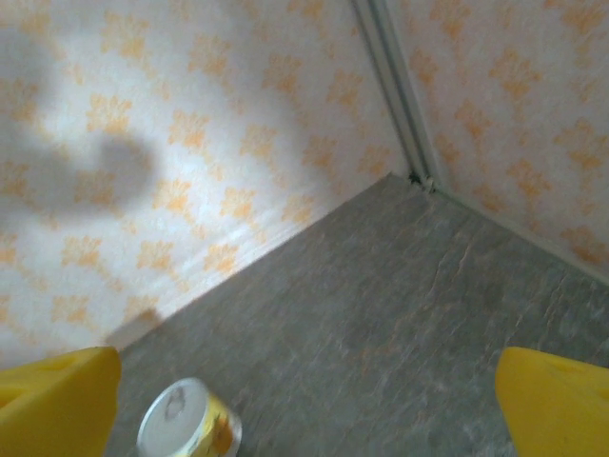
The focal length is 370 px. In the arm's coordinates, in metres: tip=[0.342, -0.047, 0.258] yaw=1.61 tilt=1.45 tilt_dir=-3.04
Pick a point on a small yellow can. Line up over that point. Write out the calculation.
Small yellow can: at (188, 430)
Where the gripper would land: below the picture
Error right in the picture ≈ -0.207 m
Error up in the picture ≈ 0.110 m
Picture right, in the arm's axes = (cos(yaw), sin(yaw)) = (cos(1.61), sin(1.61)) = (-0.039, 0.999)
Picture up, in the arm's axes = (-sin(yaw), cos(yaw)) = (-0.999, -0.039)
Move = error right × picture right + error up × picture up = -0.207 × (-0.039, 0.999) + 0.110 × (-0.999, -0.039) = (-0.102, -0.211) m
New position = tip + move = (0.342, -0.047) + (-0.102, -0.211) = (0.240, -0.258) m
Length of the move = √((-0.102)² + (-0.211)²) = 0.234 m
Already lined up (within 0.02 m)? 0.234 ≥ 0.02, so no
